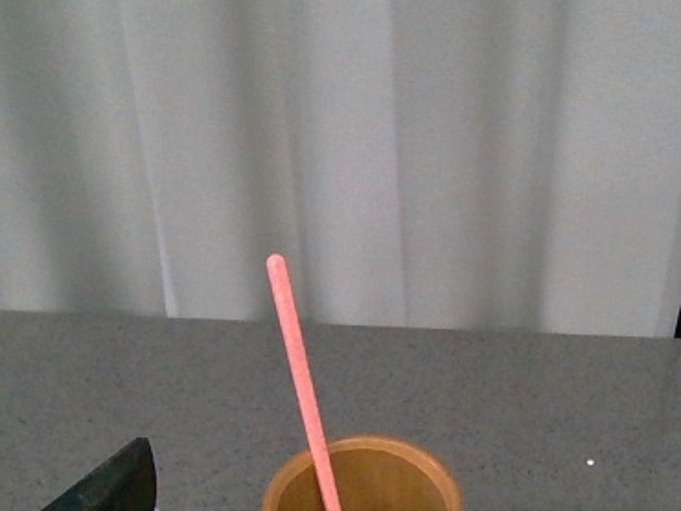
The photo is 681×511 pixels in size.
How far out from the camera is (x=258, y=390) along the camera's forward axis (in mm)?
565

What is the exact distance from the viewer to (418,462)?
0.297 m

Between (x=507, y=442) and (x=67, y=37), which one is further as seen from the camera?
(x=67, y=37)

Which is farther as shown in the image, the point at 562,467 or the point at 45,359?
the point at 45,359

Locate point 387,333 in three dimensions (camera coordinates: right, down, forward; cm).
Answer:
(4.1, 6.8, 62.9)

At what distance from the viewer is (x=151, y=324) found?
656mm

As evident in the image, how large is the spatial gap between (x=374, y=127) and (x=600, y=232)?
19.8 cm

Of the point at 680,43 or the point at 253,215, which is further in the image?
the point at 253,215

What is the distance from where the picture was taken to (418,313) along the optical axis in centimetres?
63.1

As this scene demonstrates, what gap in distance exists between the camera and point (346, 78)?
54.1 centimetres

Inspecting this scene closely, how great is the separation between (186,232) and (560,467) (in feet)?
1.158

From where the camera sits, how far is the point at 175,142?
0.586 meters

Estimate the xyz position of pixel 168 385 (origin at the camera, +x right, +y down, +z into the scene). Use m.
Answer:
(-0.134, 0.102, 0.575)

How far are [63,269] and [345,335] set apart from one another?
0.268m

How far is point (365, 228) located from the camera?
0.597 meters

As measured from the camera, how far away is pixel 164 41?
0.547 m

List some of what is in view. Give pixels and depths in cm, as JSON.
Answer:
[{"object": "chopstick", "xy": [299, 377], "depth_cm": 30.6}]

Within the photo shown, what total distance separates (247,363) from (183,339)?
70 millimetres
